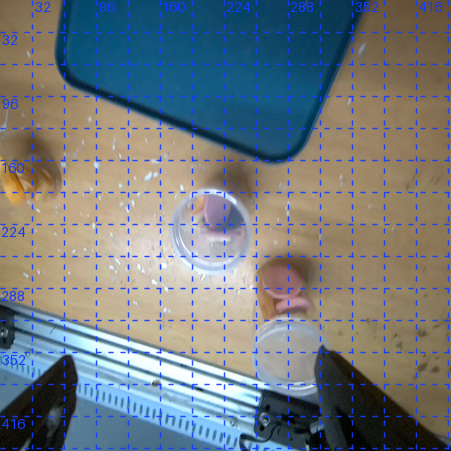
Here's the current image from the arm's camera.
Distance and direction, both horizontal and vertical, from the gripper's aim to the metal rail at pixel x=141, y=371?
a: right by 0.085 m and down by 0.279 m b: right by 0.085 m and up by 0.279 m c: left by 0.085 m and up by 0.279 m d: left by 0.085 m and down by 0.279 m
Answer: d
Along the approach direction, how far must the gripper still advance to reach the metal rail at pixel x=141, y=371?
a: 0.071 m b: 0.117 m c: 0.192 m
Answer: c
